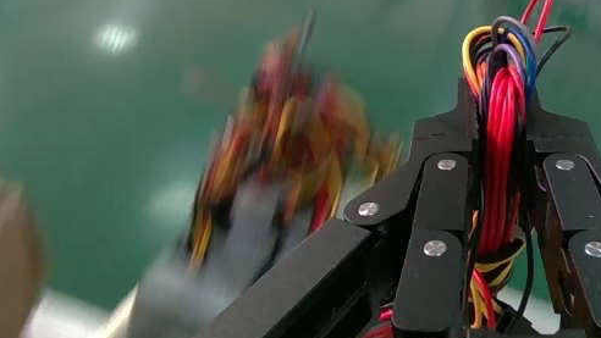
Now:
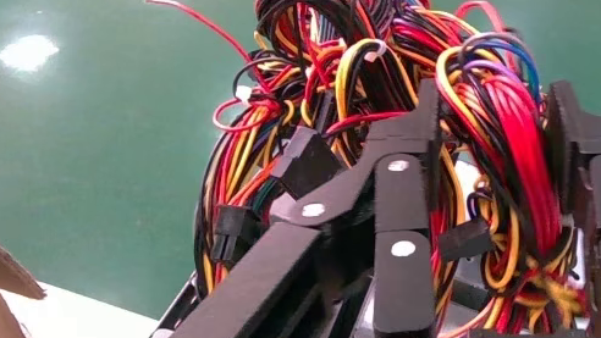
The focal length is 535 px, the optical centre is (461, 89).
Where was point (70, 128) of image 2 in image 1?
[7, 178]
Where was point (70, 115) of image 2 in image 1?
[9, 165]
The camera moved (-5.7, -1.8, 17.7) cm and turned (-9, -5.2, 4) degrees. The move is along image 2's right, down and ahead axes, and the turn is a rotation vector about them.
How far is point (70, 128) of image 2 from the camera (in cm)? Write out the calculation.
In image 1: (7, 178)
Lens distortion: small
Corrected for the turn = (7, 178) rotated by (9, 5.2, -4) degrees = (95, 117)
Parallax in x = 95 - 70 = 25 px
Pixels from centre = 95 - 461 = -366 px
Depth = (focal length · move right - pixels from centre · move ahead) / parallax = (535 · (-5.7) - (-366) · 17.7) / 25 = (-3049.5 - (-6478.2)) / 25 = 3428.7 / 25 = 137.1 cm
